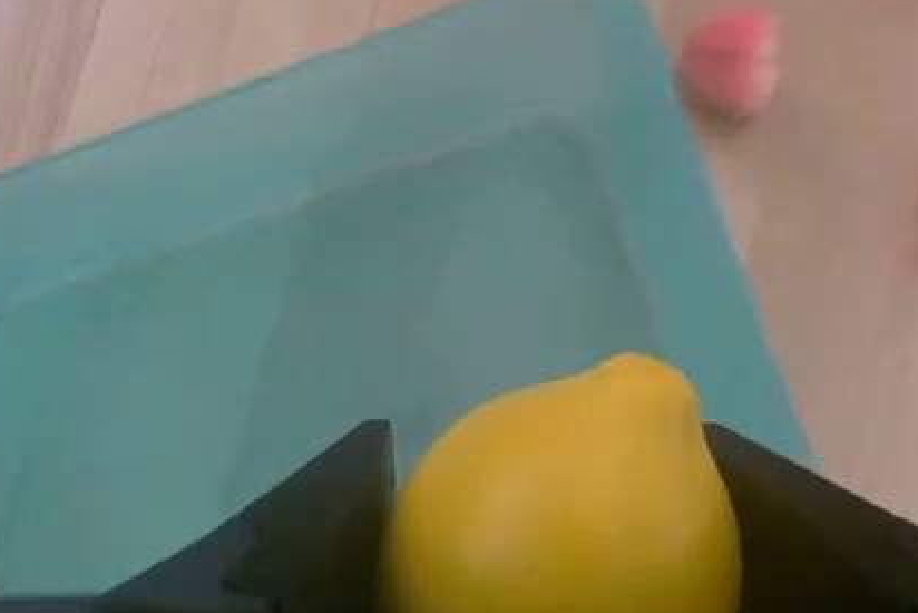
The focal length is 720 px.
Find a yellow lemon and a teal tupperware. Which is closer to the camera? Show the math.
Yellow lemon: pixel (562, 556), depth ≈ 7.3 cm
Teal tupperware: pixel (157, 380), depth ≈ 23.5 cm
Depths: 7.3 < 23.5
Answer: yellow lemon
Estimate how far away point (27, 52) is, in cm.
24.8
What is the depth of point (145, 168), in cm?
24.1
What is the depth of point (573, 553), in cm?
7.3
